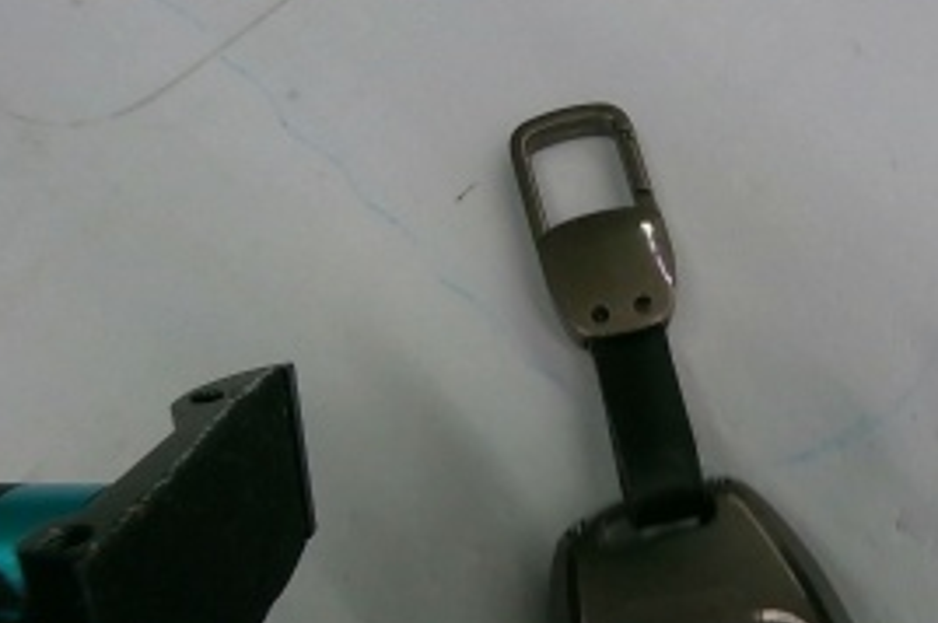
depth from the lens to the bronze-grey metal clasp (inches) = 4.6
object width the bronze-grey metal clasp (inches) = 0.8
